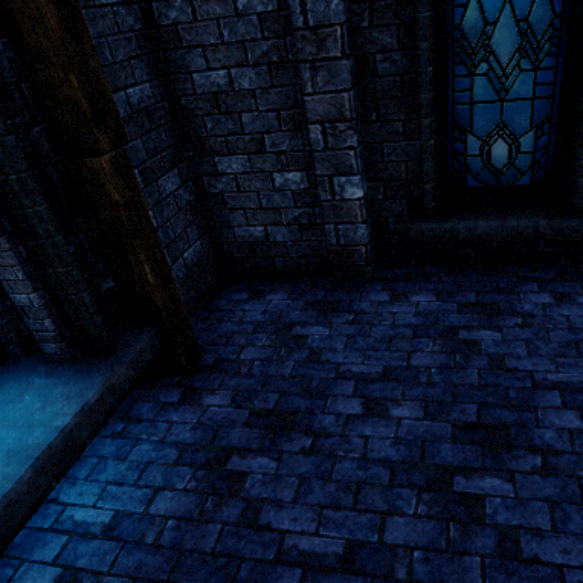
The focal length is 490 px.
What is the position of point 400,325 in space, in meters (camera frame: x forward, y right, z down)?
(4.28, 1.00, 0.32)

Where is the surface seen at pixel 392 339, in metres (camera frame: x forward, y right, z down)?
(4.14, 0.90, 0.42)

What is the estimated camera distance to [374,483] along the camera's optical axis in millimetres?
2964

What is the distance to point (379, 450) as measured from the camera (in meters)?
3.17

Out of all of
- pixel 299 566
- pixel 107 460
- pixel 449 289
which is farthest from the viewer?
pixel 449 289

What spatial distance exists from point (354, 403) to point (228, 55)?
3.15 metres

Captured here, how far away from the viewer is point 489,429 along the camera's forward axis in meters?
3.11

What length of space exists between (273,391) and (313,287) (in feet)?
5.09

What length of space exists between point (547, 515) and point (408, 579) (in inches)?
34.1

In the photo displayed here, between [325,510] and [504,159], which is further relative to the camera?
[504,159]

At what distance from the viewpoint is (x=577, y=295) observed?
416cm

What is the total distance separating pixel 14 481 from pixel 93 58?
8.25 feet

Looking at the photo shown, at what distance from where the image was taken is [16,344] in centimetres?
360

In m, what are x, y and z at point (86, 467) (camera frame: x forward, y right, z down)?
(3.60, -1.41, 1.25)

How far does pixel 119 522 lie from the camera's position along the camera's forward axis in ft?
10.3

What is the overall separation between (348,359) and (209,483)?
4.77ft

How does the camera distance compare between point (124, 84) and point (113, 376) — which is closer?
point (113, 376)

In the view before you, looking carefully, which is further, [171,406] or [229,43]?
[229,43]

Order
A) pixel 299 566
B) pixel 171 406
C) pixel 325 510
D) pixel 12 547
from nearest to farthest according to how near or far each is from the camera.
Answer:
pixel 299 566, pixel 325 510, pixel 12 547, pixel 171 406

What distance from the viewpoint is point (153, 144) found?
4.53 meters

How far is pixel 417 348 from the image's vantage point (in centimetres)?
397

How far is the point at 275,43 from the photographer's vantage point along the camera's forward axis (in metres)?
4.23

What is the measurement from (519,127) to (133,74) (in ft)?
11.1
